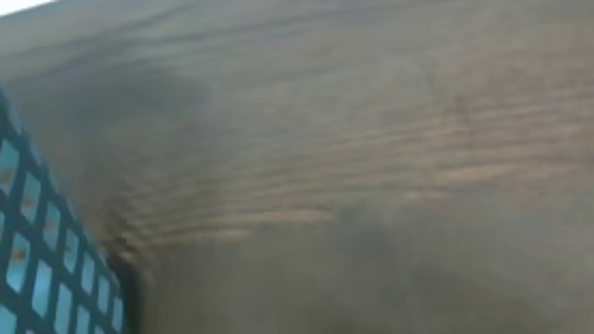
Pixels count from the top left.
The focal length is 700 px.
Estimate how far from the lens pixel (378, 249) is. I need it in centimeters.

approx. 45.2 centimeters

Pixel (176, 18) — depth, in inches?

approx. 26.2 inches

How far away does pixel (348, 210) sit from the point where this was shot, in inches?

approx. 18.8 inches

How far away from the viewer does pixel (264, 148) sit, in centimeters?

approx. 53.2 centimeters

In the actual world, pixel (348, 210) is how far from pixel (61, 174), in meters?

approx. 0.251 meters

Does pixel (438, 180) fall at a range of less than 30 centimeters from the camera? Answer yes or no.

no

